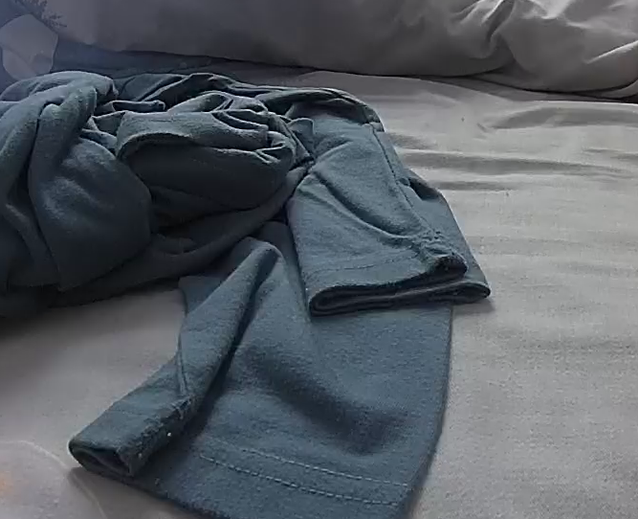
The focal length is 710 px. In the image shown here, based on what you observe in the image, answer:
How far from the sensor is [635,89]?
1.606ft

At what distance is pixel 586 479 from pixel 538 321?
0.073 metres

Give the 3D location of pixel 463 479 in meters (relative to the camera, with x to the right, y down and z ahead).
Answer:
(0.034, 0.053, 0.165)

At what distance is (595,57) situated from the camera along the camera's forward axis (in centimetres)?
49.6

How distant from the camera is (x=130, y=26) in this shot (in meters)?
0.664

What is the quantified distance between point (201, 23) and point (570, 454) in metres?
0.564

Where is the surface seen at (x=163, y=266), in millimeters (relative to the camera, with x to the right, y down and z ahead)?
(-61, 2, 274)

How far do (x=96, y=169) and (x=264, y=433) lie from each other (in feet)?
0.448

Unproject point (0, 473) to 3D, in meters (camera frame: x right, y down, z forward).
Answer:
(-0.095, 0.057, 0.187)

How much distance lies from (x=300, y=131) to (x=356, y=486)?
9.26 inches

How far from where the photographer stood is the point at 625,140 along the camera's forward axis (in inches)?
15.77

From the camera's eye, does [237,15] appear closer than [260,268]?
No

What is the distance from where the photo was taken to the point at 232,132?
0.977 ft

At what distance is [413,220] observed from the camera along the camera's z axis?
0.275 metres

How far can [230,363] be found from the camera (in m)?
0.213

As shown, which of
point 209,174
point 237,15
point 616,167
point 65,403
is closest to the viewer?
point 65,403

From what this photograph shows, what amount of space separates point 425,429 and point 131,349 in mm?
108

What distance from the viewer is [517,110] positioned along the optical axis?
18.37 inches

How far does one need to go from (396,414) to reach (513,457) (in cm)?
3.3

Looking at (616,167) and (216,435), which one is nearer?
(216,435)

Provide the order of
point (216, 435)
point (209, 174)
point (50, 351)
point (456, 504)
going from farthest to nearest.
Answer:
point (209, 174) → point (50, 351) → point (216, 435) → point (456, 504)

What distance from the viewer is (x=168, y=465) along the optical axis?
177 millimetres

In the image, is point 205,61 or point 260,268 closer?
point 260,268
